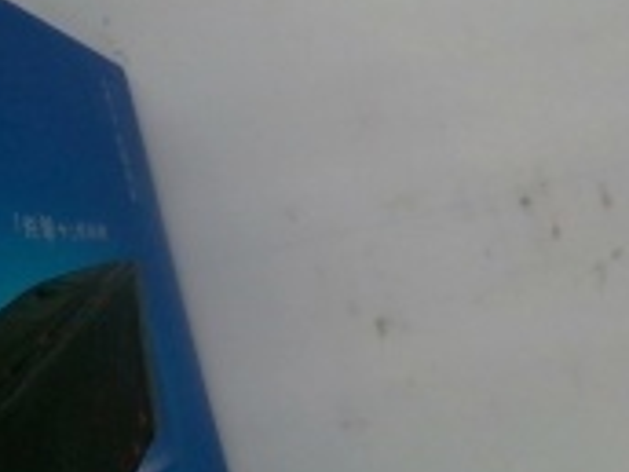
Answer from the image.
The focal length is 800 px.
depth order the box at (38, 166) vs the spot at (455, 378) - farther:
the spot at (455, 378)
depth order the spot at (338, 440) vs the spot at (111, 232) - farther:
the spot at (338, 440)
estimated depth of the spot at (583, 195):
0.305 m
3D dist the spot at (590, 320) to the box at (38, 166):
0.206 m
sensor-to-spot at (572, 23) distance:
0.306 m
Euclidean distance the spot at (338, 440) to the spot at (111, 232):
0.123 m
